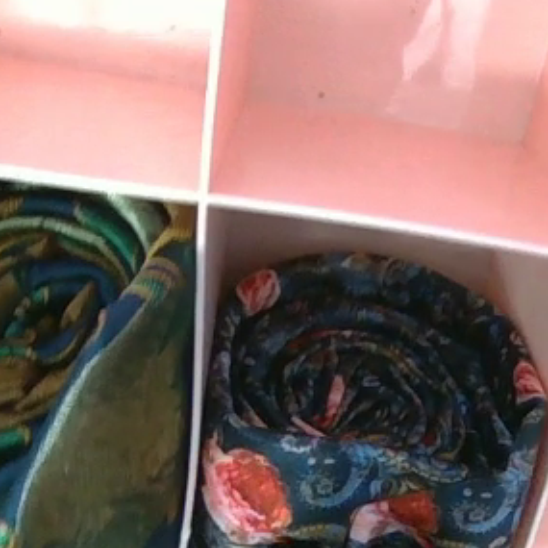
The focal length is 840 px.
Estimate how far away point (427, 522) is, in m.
0.14
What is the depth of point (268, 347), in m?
0.14
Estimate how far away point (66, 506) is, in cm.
10.5
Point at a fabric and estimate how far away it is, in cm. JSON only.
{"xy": [375, 402], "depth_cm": 14.1}
